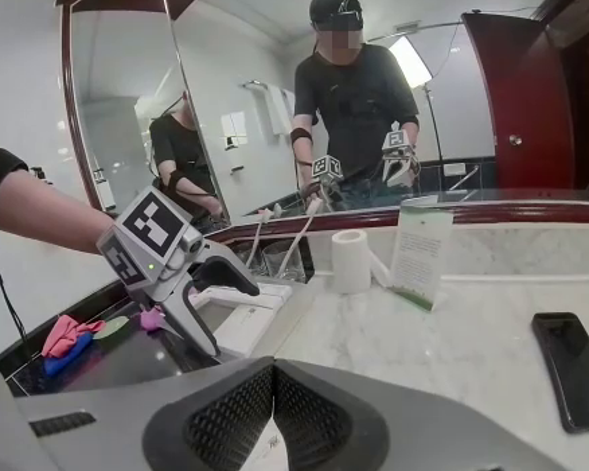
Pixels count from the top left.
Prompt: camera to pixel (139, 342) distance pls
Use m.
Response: About 0.328 metres

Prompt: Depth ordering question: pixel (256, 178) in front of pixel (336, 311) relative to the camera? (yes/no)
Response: No

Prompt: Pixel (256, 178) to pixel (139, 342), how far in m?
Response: About 0.975 metres

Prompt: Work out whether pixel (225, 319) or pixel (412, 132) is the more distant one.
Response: Pixel (412, 132)

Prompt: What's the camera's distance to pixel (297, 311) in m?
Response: About 0.316 metres

